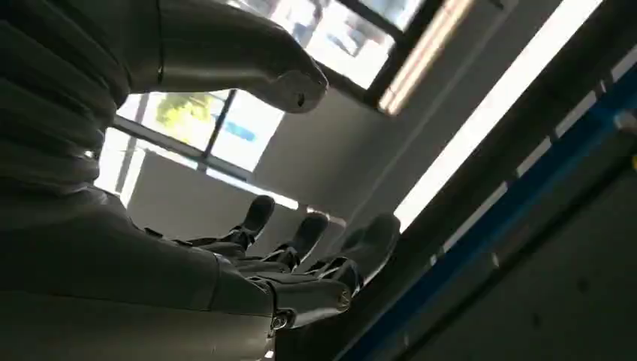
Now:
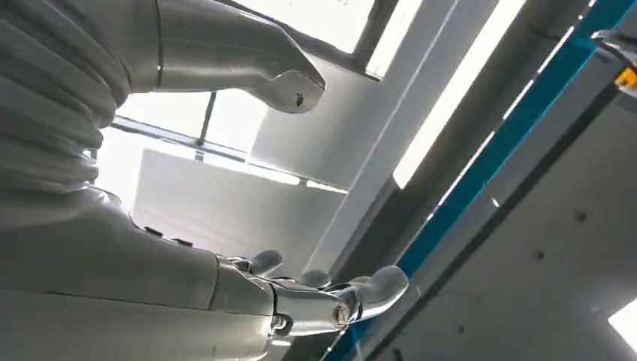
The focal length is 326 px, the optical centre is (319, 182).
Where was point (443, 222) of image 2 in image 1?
[439, 274]
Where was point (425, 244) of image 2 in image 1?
[418, 294]
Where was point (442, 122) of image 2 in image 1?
[450, 171]
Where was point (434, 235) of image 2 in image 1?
[428, 286]
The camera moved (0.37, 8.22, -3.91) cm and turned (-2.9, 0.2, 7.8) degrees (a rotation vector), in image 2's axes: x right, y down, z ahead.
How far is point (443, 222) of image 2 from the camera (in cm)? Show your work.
In image 1: (439, 274)
Lens distortion: small
Corrected for the turn = (439, 274) rotated by (2.9, -0.2, -7.8) degrees = (446, 240)
Parallax in y = 240 - 222 = 18 px
Pixels from centre = 240 - 182 = 58 px
Depth = (focal length * move down - pixels from centre * move ahead) / parallax = (326 * 8.22 - 58 * (-3.91)) / 18 = (2679.72 - (-226.78)) / 18 = 2906.5 / 18 = 161.5 cm
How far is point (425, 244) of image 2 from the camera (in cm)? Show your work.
In image 1: (418, 294)
Lens distortion: small
Corrected for the turn = (418, 294) rotated by (2.9, -0.2, -7.8) degrees = (428, 262)
Parallax in y = 262 - 244 = 18 px
Pixels from centre = 262 - 182 = 80 px
Depth = (focal length * move down - pixels from centre * move ahead) / parallax = (326 * 8.22 - 80 * (-3.91)) / 18 = (2679.72 - (-312.8)) / 18 = 2992.52 / 18 = 166.3 cm
